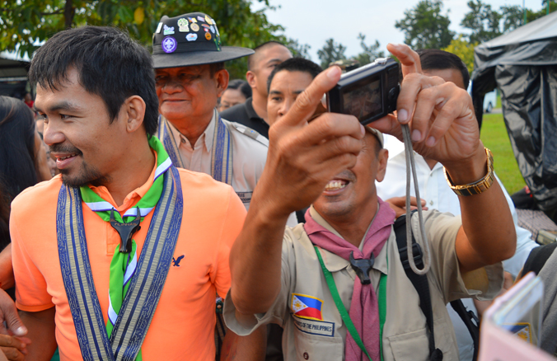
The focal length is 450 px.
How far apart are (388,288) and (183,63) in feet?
6.38

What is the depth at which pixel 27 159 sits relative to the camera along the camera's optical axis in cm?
318

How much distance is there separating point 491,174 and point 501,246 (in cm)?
29

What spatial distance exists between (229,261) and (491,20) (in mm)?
92479

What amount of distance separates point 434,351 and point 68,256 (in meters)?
1.57

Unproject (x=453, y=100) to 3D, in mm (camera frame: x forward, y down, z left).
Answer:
(1516, -258, -567)

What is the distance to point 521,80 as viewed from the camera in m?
9.00

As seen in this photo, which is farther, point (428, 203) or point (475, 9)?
point (475, 9)

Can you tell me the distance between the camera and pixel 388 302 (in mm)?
2023

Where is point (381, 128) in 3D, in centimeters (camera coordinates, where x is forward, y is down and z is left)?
(152, -17, -34)

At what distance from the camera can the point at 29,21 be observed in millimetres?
5370

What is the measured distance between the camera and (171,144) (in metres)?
3.14

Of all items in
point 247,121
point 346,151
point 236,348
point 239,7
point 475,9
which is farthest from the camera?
point 475,9

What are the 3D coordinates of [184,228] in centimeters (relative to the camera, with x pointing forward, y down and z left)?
(190, 20, 40)

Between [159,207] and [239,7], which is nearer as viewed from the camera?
[159,207]

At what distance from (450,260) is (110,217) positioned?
1.45 metres

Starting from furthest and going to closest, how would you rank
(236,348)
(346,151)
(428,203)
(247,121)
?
(247,121), (428,203), (236,348), (346,151)

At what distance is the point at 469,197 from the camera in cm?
168

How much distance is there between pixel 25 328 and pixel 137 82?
3.84 ft

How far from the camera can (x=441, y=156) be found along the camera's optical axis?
1.61 m

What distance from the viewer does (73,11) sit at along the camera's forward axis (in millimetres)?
5570

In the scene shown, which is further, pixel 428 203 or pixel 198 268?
pixel 428 203

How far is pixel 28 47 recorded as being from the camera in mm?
5646
